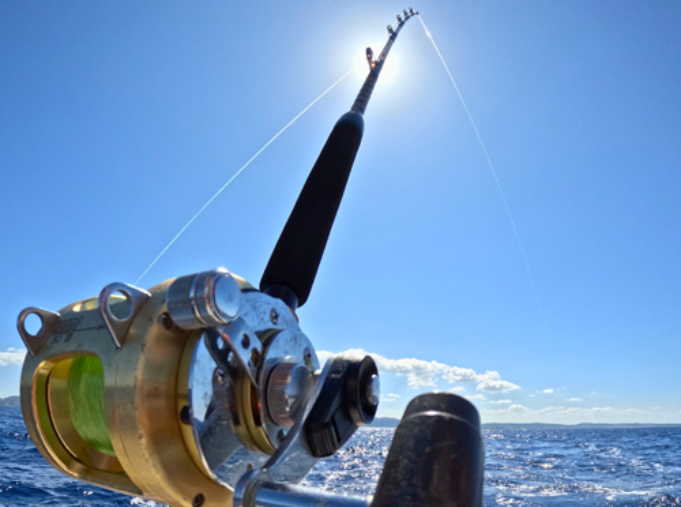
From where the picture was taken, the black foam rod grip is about 81.6 cm away.
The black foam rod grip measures 4.7 cm across.
